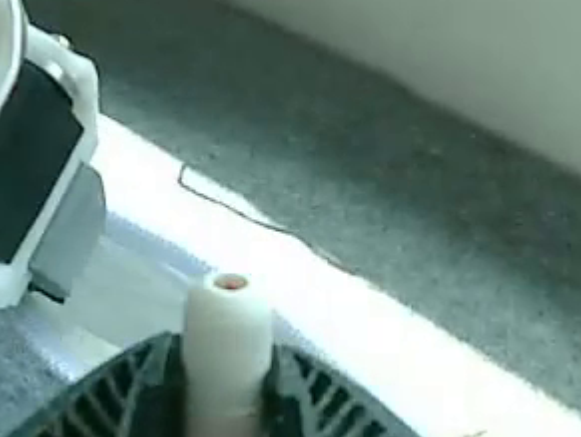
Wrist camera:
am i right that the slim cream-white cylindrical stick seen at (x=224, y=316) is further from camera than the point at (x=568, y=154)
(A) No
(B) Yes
A
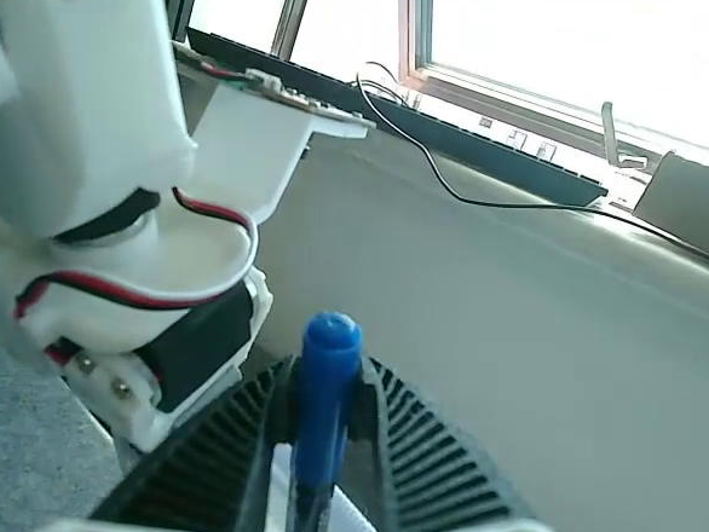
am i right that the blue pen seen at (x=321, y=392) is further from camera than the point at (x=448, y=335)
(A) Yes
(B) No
B
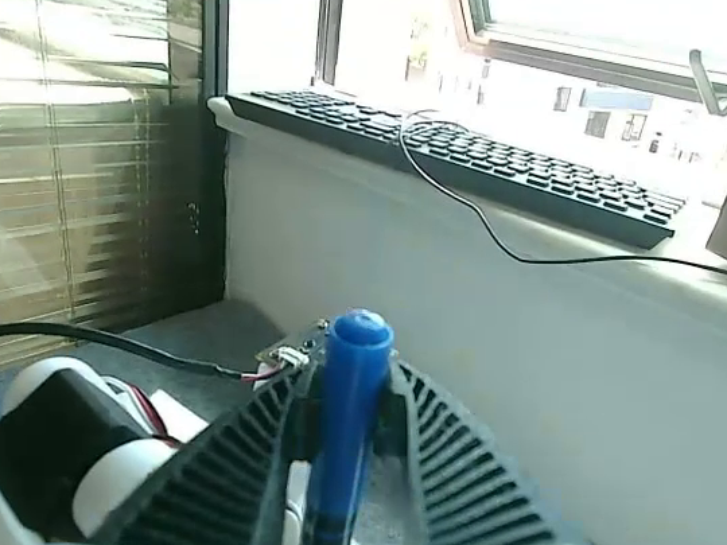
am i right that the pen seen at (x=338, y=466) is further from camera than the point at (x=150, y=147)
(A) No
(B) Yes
A
